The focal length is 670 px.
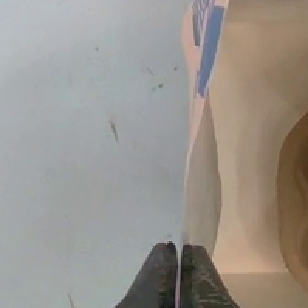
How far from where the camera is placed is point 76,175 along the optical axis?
0.51 meters

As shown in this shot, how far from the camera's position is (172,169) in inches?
19.23

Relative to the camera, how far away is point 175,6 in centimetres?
55.0

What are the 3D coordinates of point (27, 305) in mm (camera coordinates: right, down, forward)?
(-90, 109, 478)

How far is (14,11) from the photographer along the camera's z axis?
603 millimetres

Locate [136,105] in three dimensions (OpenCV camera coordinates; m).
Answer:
(-0.012, -0.037, 0.521)

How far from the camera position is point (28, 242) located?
0.50 metres

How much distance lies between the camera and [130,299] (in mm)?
108

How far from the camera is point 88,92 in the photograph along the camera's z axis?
0.54m

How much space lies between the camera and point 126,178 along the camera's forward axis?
49.7cm

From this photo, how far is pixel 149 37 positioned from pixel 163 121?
0.08 metres

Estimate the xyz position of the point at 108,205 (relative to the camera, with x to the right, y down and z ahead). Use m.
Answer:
(-0.032, 0.038, 0.492)

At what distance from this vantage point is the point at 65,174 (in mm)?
515
